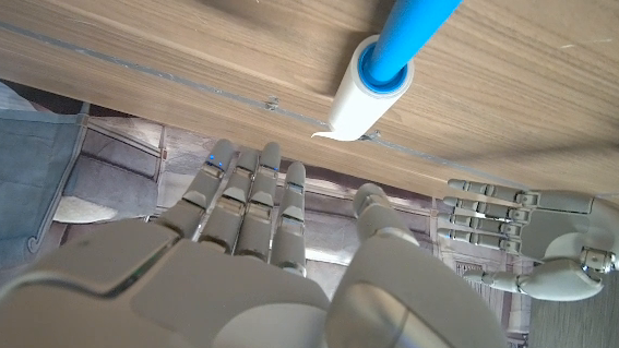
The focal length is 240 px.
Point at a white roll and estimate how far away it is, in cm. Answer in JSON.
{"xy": [361, 105], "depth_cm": 20.6}
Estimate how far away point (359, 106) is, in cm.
20.9
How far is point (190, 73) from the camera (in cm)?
31.8
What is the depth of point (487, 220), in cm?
36.1
